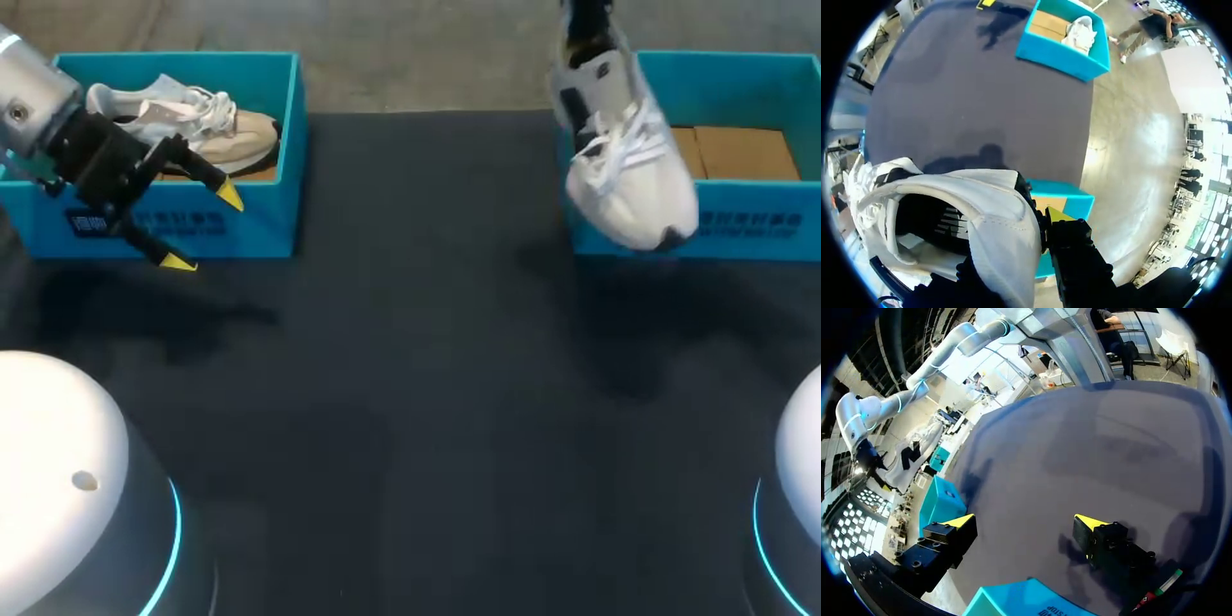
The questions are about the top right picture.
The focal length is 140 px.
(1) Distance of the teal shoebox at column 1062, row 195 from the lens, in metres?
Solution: 0.334 metres
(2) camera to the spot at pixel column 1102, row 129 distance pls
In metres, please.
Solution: 1.477 metres
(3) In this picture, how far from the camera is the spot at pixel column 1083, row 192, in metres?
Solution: 0.387 metres
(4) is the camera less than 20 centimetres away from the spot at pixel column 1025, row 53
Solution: no
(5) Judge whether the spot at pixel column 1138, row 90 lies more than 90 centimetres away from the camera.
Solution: yes
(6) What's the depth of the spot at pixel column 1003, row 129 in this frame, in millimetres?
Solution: 398 millimetres
